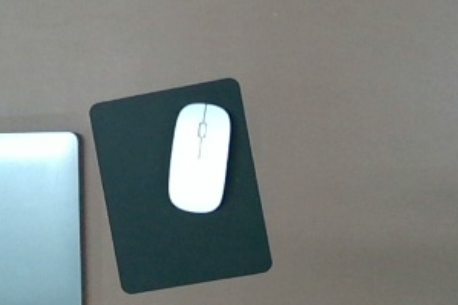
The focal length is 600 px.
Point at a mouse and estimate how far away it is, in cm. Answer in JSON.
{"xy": [202, 131], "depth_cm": 61.5}
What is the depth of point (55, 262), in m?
0.637
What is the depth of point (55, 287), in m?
0.638
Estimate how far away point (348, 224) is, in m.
0.622
